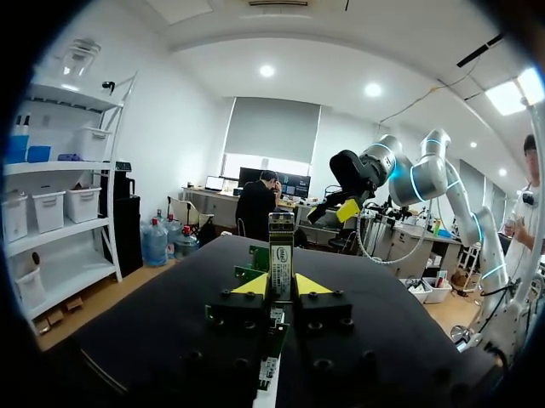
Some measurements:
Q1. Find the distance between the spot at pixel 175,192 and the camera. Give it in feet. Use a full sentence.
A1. From where the picture was taken, the spot at pixel 175,192 is about 7.6 ft away.

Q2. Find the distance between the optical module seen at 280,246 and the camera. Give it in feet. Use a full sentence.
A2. From where the picture was taken, the optical module seen at 280,246 is about 0.4 ft away.

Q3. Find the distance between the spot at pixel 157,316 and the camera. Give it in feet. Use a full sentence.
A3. From where the picture was taken, the spot at pixel 157,316 is about 0.7 ft away.

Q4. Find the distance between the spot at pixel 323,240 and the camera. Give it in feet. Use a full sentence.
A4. From where the picture was taken, the spot at pixel 323,240 is about 9.1 ft away.

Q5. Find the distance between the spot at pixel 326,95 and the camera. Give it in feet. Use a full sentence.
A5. From where the picture was taken, the spot at pixel 326,95 is about 7.9 ft away.

